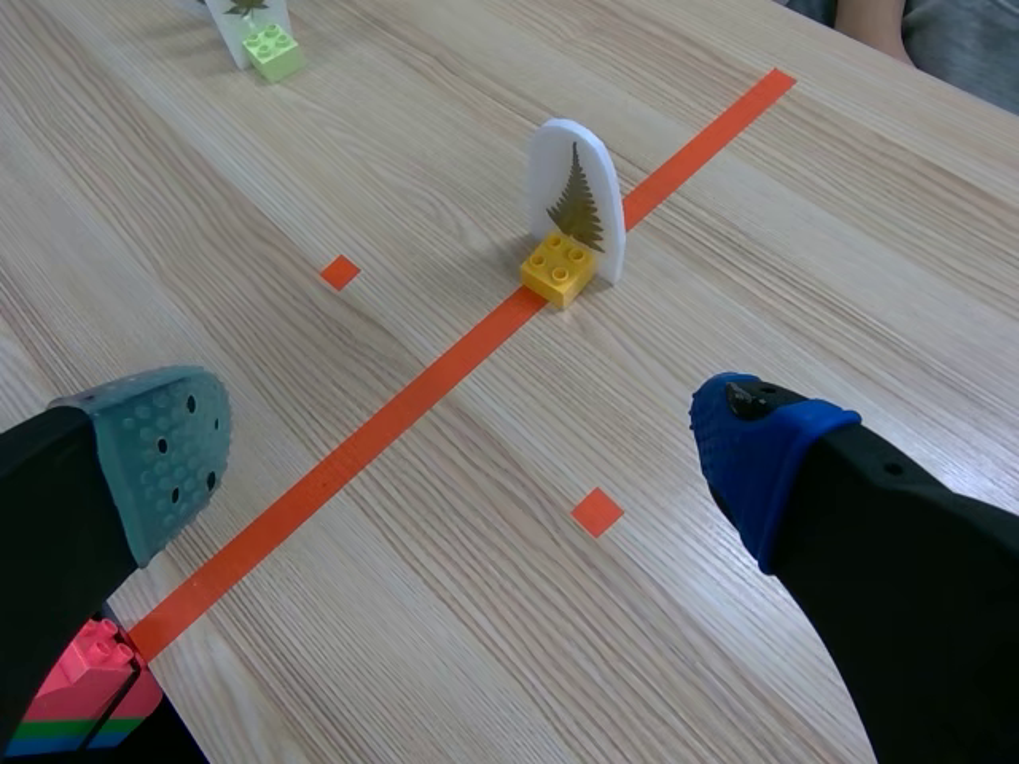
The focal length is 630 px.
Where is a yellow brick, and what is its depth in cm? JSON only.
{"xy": [561, 266], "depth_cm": 36.0}
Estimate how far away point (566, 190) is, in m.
0.33
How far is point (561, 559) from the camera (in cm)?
31.0
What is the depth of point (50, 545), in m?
0.08
